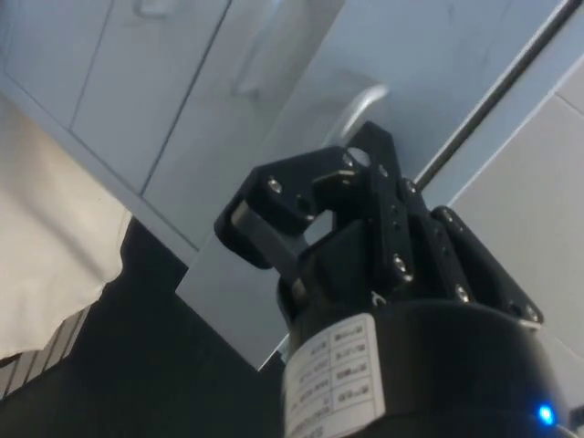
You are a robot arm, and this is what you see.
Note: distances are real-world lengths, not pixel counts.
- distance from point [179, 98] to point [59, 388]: 86.0cm
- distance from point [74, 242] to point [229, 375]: 49.4cm
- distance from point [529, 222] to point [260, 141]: 88.8cm
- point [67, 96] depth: 41.0cm
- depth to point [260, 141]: 34.1cm
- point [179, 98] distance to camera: 36.0cm
